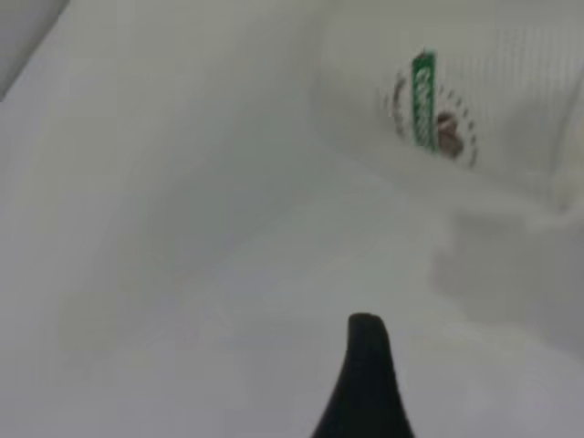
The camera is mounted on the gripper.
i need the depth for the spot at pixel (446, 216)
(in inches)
It's about 12.6 in away.
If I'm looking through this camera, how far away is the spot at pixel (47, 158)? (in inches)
About 18.4 in from the camera.
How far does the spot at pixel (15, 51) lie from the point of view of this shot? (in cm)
I'd say 46.2 cm.
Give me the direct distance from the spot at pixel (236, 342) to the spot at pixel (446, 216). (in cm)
Close to 17.7 cm.
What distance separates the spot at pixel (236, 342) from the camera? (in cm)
Roughly 40.2 cm.
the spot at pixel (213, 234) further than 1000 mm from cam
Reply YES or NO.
NO
